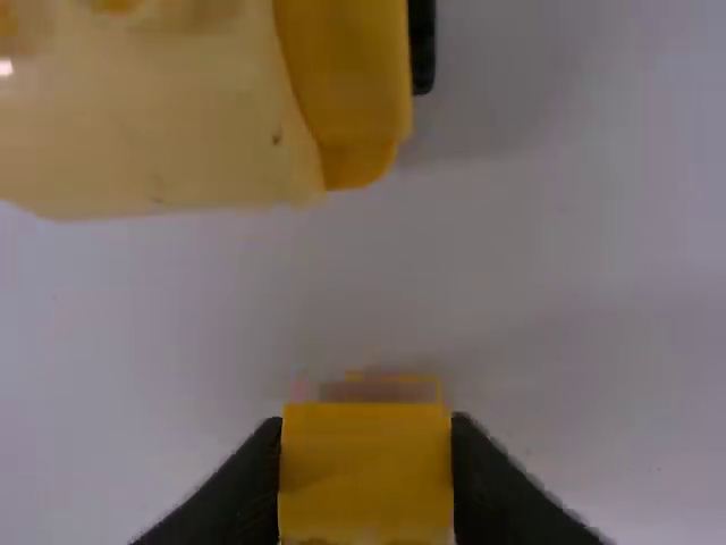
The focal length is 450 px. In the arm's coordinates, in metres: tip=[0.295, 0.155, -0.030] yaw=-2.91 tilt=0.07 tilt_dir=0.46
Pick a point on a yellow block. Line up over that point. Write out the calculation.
Yellow block: pixel (365, 487)
Spot straight below the gripper: (367, 440)
Offset right in the picture ≈ 0.001 m
Offset up in the picture ≈ 0.005 m, after correcting for the viewing angle (in raw pixels, the point is below the landing spot)
Picture right, in the arm's axes = (cos(yaw), sin(yaw)) = (cos(-2.91), sin(-2.91)) = (-0.973, -0.230)
Picture up, in the arm's axes = (-sin(yaw), cos(yaw)) = (0.230, -0.973)
Move = offset right × picture right + offset up × picture up = 0.001 × (-0.973, -0.230) + 0.005 × (0.230, -0.973) = (0.000, -0.005) m
Goal = tip + move = (0.295, 0.155) + (0.000, -0.005) = (0.295, 0.150) m
Length of the move = √(0.000² + (-0.005)²) = 0.005 m
Lined up before the move (within 0.02 m)? 0.005 < 0.02, so yes
